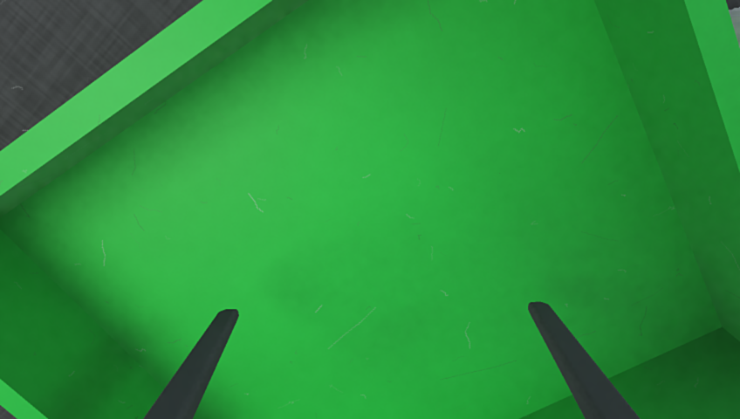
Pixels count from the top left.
How big a vertical shift, in the end effector's frame, aims the gripper at pixel 419,337, in inches? down 1.1
Is the robot's tool lined up with the tray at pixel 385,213, allowing 2 inches of error? Yes
How far are the fingers' ends from pixel 544,153, in inches? 2.8
Is the arm lined up on pixel 478,370, give or take 1.1 inches? No
